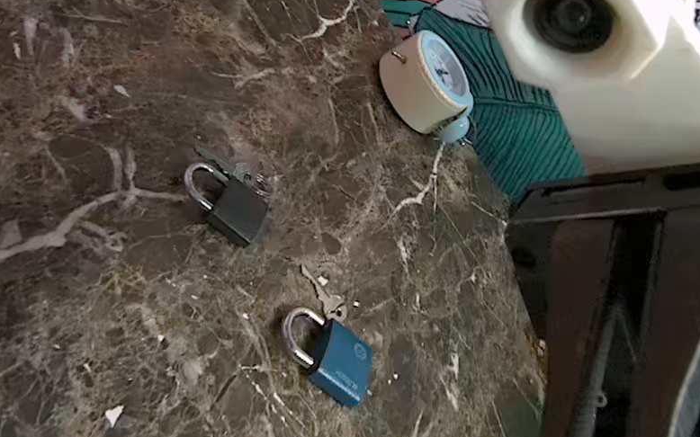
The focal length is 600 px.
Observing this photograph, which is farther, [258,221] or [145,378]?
[258,221]

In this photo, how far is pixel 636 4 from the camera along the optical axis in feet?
0.35

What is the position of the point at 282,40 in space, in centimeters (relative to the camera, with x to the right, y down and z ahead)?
(-4.9, -13.4, 50.1)

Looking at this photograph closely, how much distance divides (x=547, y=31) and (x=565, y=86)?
0.01 metres

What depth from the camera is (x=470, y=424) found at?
461mm

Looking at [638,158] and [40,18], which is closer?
[638,158]

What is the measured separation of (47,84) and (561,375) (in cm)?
30.2

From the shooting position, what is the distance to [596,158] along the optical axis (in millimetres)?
167

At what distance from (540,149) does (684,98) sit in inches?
23.52

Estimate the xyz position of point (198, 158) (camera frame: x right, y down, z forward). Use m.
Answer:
(-0.084, -0.035, 0.391)

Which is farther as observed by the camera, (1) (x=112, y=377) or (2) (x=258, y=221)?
(2) (x=258, y=221)

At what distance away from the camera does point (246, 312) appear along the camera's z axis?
368mm

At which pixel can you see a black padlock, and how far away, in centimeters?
(231, 204), 37.7 centimeters

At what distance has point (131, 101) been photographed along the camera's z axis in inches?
14.79

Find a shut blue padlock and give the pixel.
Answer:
(335, 360)

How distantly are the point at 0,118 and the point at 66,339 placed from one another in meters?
0.10

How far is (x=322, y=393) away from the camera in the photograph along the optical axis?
38.0cm

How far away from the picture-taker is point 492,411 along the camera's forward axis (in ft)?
1.60

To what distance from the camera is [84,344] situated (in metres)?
0.30
